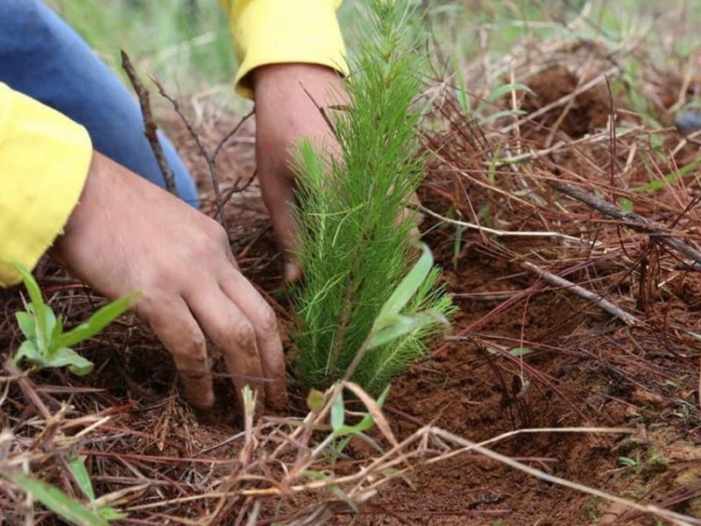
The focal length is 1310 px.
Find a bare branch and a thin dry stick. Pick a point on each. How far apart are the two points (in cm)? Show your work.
Bare branch: pixel (150, 124), depth ≈ 92.0 cm
Thin dry stick: pixel (503, 232), depth ≈ 87.2 cm
Difference across the image ≈ 25.4 cm
Depth difference = 92.0 - 87.2 = 4.8 cm
Total distance = sqrt(difference across the image^2 + depth difference^2) = sqrt(25.4^2 + 4.8^2) = 25.8 cm
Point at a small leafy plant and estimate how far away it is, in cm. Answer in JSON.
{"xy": [52, 330], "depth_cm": 68.6}
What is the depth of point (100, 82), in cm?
114.6
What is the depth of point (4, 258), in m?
0.724
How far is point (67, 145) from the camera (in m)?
0.742
